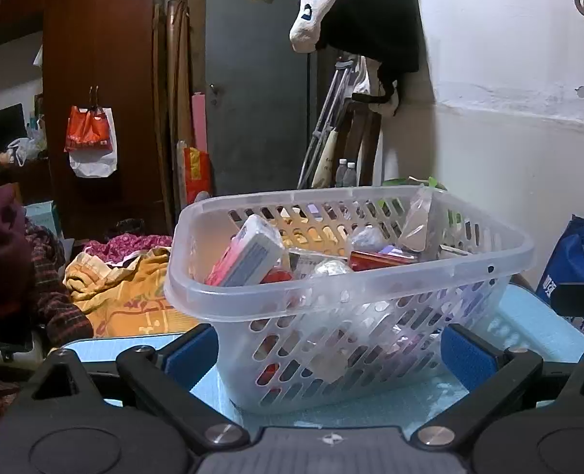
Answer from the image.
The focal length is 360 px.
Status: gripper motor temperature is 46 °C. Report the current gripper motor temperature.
The gripper motor temperature is 46 °C.

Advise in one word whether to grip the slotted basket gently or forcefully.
Gently

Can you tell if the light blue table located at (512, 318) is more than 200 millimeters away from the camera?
Yes

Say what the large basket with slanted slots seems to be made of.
It seems to be made of white plastic.

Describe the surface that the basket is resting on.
The basket is resting on a light blue tabletop.

